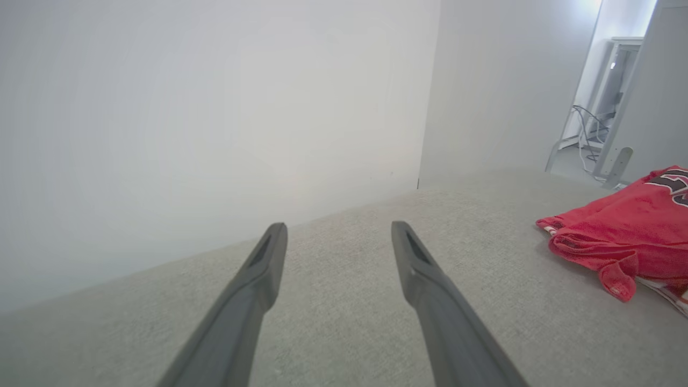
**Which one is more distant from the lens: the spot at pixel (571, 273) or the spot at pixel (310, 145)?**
spot at pixel (310, 145)

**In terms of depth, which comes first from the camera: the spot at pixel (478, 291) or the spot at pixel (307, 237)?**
spot at pixel (478, 291)

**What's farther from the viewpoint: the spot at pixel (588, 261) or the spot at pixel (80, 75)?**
spot at pixel (80, 75)

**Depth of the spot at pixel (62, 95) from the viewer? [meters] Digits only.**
0.292

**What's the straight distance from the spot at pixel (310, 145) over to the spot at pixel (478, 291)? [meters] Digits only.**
0.379

